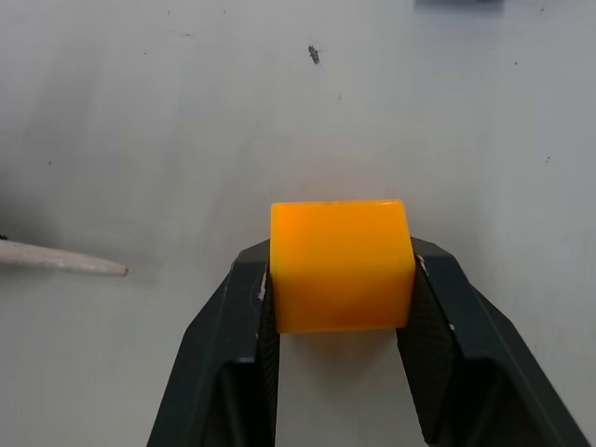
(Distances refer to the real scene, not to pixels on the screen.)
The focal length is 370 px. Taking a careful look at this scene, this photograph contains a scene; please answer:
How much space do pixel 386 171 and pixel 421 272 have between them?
0.160 feet

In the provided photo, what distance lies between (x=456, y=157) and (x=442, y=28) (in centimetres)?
5.2

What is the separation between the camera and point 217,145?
0.399ft

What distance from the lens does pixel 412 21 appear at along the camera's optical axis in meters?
0.131

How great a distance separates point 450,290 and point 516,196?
60 millimetres

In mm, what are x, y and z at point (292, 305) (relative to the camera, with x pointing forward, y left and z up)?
(76, 1, -18)

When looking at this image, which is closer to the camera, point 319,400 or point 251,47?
point 319,400

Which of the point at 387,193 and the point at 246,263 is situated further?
the point at 387,193

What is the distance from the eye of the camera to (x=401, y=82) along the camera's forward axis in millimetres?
123

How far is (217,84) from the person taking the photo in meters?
0.129

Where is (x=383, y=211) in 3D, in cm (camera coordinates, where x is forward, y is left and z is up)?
(7.9, -1.8, 0.2)

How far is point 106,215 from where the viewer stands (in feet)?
0.382

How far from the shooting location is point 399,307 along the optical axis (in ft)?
0.250

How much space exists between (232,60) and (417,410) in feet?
0.404

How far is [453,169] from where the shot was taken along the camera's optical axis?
11.2 cm

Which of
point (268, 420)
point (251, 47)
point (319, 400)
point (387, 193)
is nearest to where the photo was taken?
point (268, 420)

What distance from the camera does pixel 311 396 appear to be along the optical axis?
0.089 metres

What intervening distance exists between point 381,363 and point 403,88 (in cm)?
8.7

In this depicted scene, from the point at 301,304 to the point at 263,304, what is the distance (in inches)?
0.47

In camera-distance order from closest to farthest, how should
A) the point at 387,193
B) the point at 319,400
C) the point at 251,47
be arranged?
the point at 319,400, the point at 387,193, the point at 251,47

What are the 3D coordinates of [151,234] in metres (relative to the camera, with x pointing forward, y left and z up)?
(0.113, 0.046, -0.004)

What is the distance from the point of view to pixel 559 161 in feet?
0.363

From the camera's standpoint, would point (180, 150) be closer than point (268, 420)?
No
